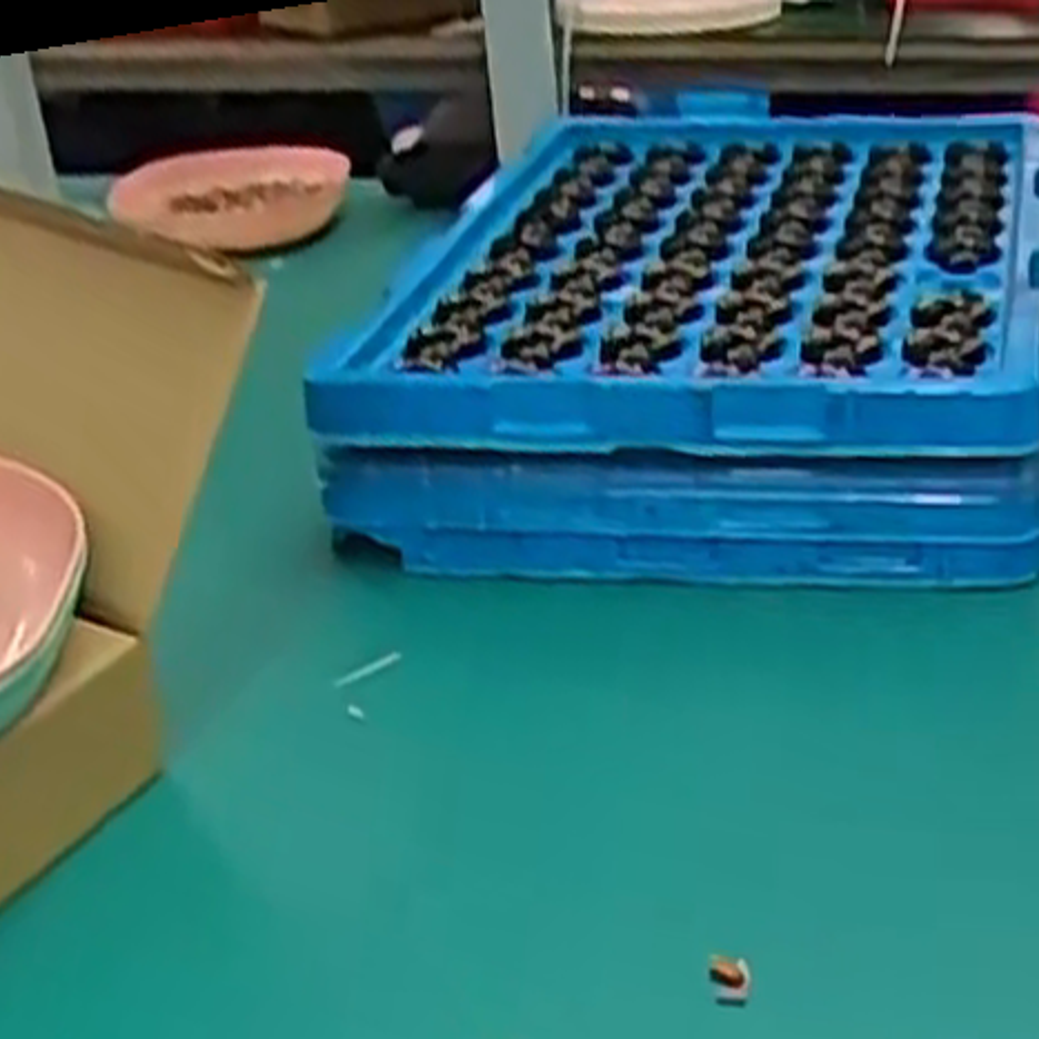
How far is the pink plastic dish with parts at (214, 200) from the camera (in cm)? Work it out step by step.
Edge pixels: (107, 200), (343, 200)
Physical span ≈ 15.1 cm
Span in pixels = 343 - 107 = 236 px
Focal length ≈ 1740 px
Distance from the camera = focal length × physical span / span in pixels = 1740 × 15.1 / 236 = 111.3 cm
